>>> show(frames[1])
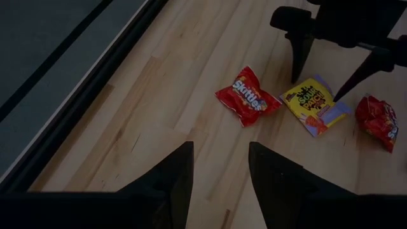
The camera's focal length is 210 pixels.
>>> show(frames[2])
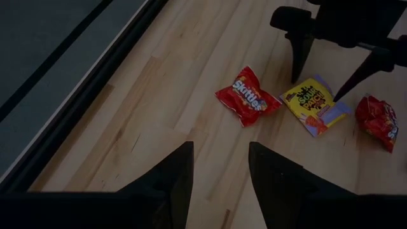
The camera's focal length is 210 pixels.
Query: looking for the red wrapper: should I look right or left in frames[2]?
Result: right
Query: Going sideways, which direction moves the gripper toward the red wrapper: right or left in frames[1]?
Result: right
